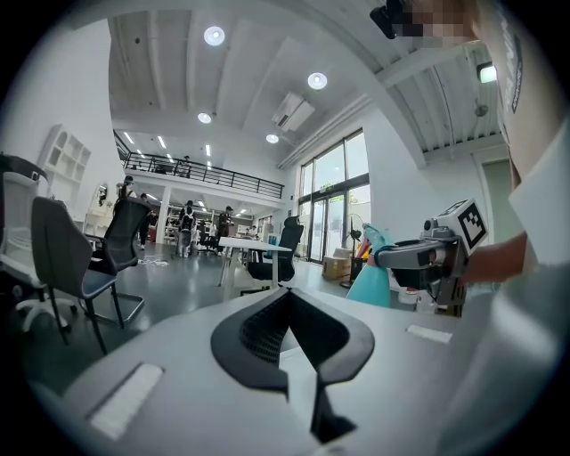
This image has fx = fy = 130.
[INFO] deeper of the spot at (362, 183) and the spot at (406, 190): The spot at (362, 183)
[INFO] larger camera distance the spot at (320, 152) or the spot at (300, 174): The spot at (300, 174)
[INFO] estimated depth of the spot at (334, 239): 13.5ft
[INFO] front-most of the spot at (392, 201), the spot at (250, 220): The spot at (392, 201)
[INFO] distance between the spot at (300, 174) and the spot at (362, 183): 11.0ft
